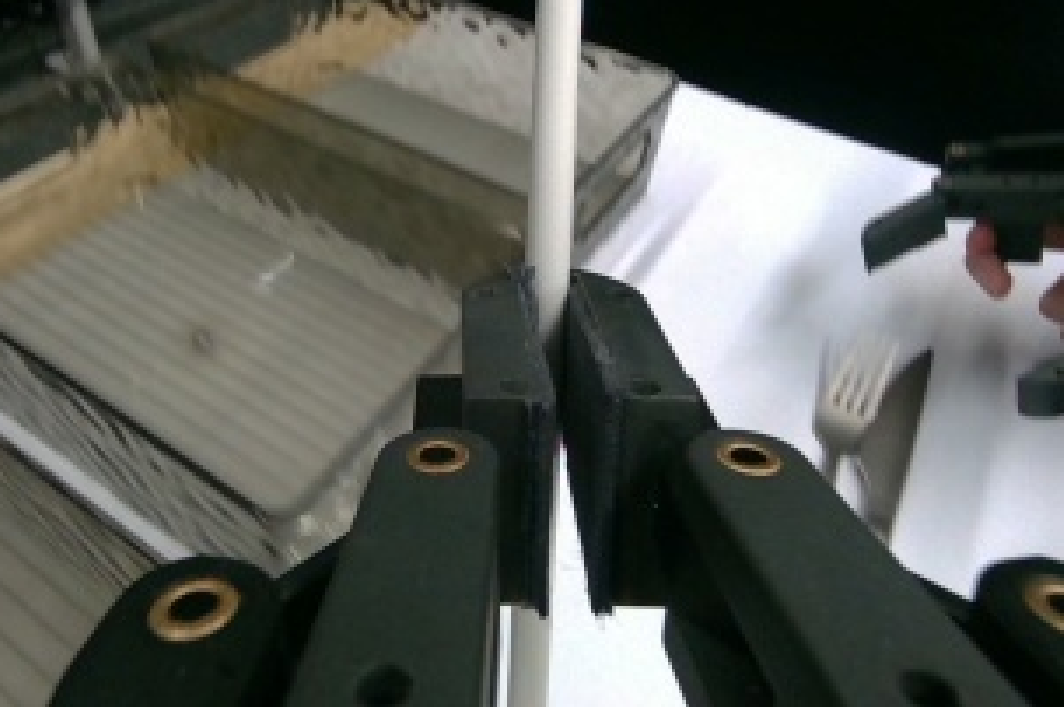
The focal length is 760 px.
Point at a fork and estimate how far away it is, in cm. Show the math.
Position in the image: (859, 365)
Endpoints: (821, 399), (875, 414)
Apparent span = √((875 − 821)² + (414 − 399)²) = 56 px
Physical span ≈ 2.5 cm
Depth = focal length × physical span ÷ apparent span = 760 × 2.5 ÷ 56 = 33.9 cm
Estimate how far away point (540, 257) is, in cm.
10.4
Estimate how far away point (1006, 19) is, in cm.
82.7
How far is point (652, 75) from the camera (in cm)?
42.9
